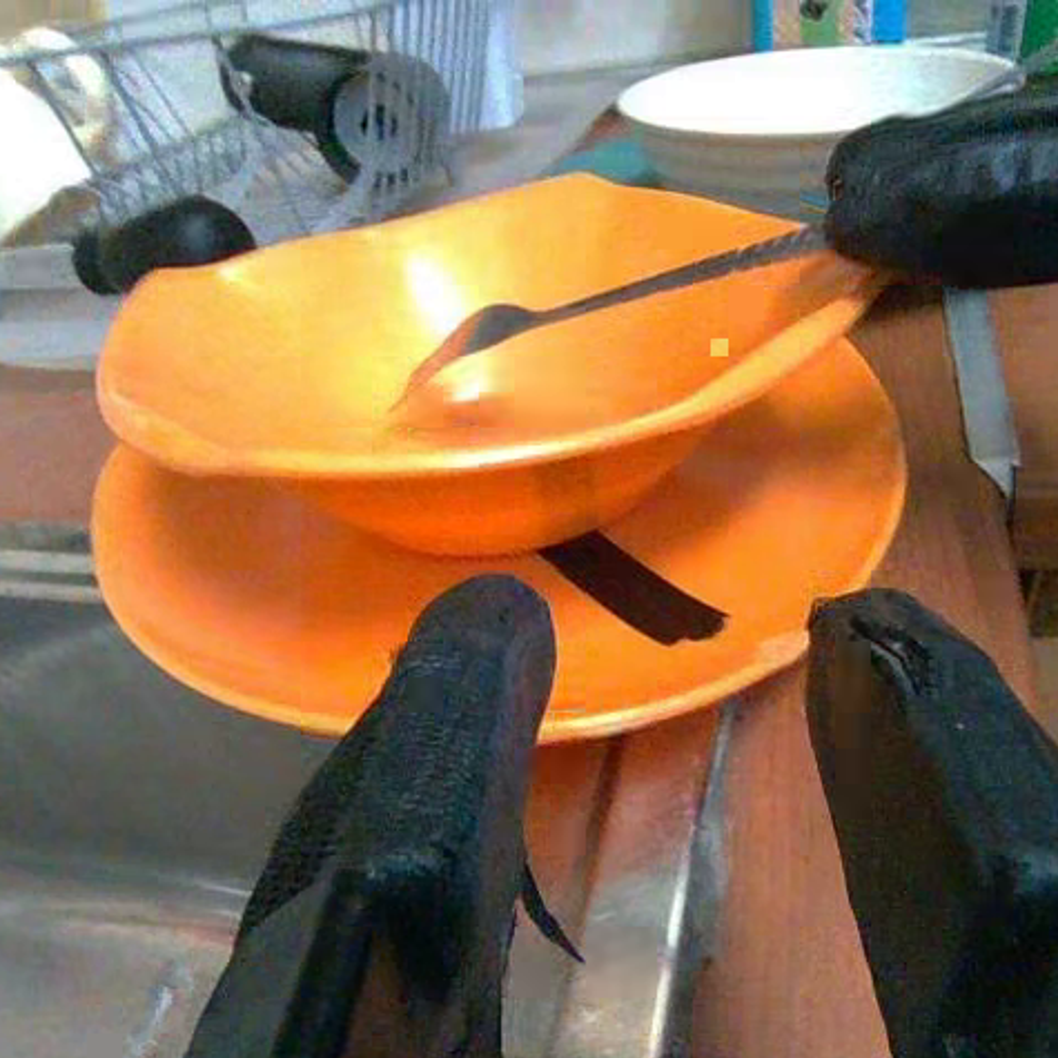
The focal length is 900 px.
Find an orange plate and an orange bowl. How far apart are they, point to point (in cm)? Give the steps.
Orange plate: at (266, 602), depth ≈ 21.0 cm
Orange bowl: at (261, 361), depth ≈ 25.1 cm
Offset across the image ≈ 6.6 cm
Depth offset = 25.1 - 21.0 = 4.1 cm
Straight-line distance = √(offset across the image² + depth offset²) = √(6.6² + 4.1²) = 7.8 cm
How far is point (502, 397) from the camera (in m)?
0.274
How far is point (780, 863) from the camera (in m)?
0.166
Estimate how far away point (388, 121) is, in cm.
49.5
